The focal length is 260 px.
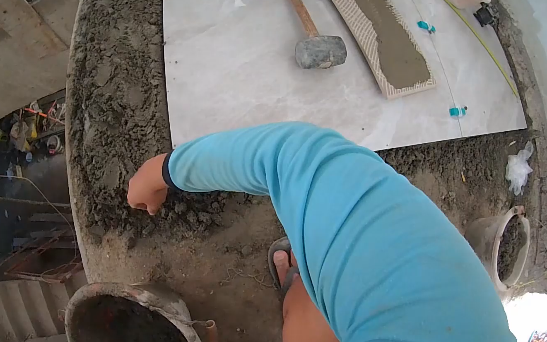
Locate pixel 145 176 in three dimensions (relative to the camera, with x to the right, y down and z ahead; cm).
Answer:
(-20.7, 0.7, 37.5)

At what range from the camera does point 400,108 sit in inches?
22.44

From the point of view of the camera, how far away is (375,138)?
560mm

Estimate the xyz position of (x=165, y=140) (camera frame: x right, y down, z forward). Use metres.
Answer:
(-0.220, -0.063, 0.490)

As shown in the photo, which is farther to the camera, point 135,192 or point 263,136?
point 135,192

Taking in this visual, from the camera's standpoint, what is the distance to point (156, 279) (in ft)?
1.67

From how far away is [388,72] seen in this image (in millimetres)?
553

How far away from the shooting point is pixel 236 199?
1.783ft

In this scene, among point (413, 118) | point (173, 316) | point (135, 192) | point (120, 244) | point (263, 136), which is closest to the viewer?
point (263, 136)

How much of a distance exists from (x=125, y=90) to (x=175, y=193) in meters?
0.26

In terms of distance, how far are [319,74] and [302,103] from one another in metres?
0.09

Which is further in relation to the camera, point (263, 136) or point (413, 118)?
point (413, 118)

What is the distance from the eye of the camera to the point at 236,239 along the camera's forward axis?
0.55 metres

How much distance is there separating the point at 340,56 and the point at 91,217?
0.67 meters

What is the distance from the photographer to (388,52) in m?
0.56

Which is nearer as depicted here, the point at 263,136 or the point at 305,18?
the point at 263,136

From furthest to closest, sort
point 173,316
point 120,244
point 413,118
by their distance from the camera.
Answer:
point 413,118 > point 120,244 > point 173,316

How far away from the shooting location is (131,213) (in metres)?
0.51

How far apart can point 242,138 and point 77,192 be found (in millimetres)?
501

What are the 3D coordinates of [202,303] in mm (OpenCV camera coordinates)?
(-161, 307, 517)

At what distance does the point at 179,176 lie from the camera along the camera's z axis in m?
0.33

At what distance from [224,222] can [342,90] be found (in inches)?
15.74

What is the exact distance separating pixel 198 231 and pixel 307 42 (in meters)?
0.47
